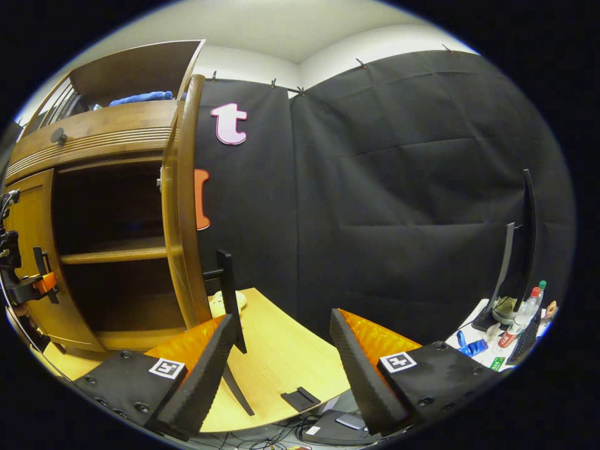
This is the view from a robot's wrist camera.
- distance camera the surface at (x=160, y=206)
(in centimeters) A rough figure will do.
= 68
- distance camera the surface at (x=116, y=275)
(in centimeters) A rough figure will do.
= 59
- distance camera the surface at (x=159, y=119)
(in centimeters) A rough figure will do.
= 30
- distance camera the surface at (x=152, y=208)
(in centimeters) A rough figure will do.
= 66
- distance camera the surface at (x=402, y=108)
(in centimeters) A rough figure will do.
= 65
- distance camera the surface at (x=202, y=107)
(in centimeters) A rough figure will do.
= 87
